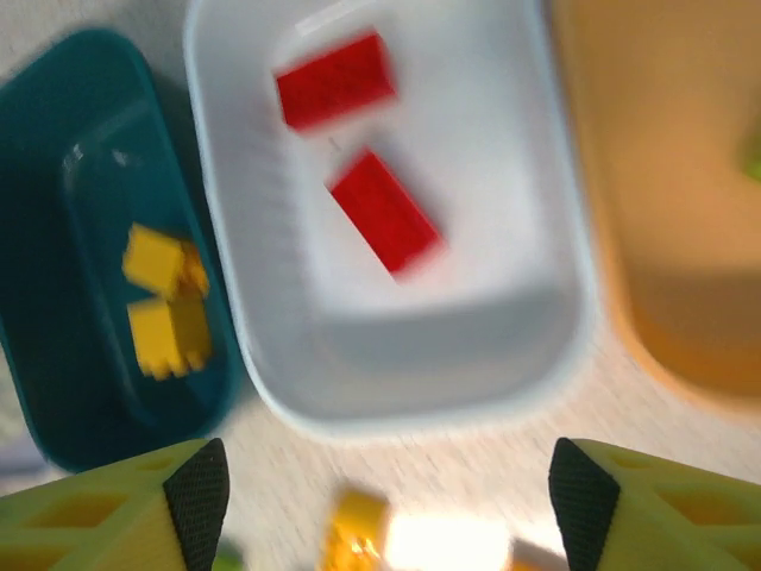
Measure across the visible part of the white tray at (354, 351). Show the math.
Real span ≈ 16.3 cm
Opposite edges: (216, 230), (573, 174)
Span in the image = √((573 − 216)² + (230 − 174)²) = 361 px
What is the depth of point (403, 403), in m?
0.222
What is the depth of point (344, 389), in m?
0.248
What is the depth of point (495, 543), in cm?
25.4
